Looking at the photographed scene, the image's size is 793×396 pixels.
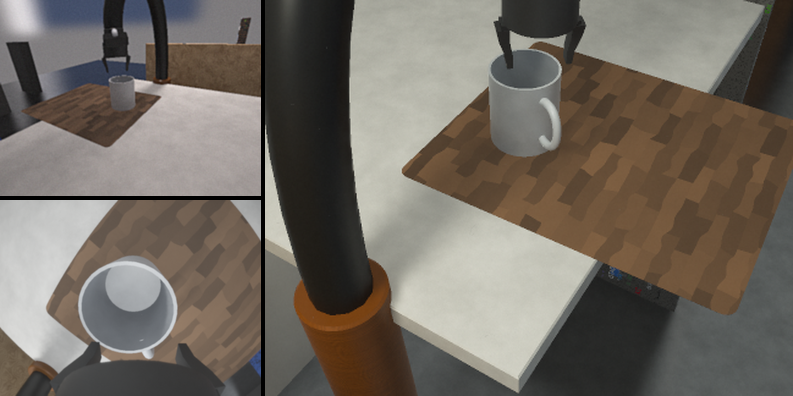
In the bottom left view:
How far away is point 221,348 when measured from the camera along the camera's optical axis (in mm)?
248

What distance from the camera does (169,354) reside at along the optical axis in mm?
257

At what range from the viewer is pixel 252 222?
172mm

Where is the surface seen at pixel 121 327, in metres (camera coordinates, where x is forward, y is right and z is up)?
(0.183, -0.010, -0.035)

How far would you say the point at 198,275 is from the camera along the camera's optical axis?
0.210m

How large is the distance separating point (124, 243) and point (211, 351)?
0.806ft

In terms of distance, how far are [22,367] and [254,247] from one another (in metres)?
0.741

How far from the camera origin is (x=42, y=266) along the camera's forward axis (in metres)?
0.223

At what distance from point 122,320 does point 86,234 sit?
13.3 centimetres

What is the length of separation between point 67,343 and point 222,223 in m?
0.339

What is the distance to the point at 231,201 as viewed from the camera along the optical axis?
0.167 metres

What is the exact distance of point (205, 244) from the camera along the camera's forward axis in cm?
19.4

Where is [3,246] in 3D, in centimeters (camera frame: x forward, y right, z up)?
(21.4, -25.1, 10.1)

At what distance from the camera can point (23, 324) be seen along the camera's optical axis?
0.265 m

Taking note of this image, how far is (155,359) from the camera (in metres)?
0.263

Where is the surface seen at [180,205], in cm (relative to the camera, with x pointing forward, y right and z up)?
(18.0, 7.0, 13.0)

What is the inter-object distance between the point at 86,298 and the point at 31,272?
0.543ft
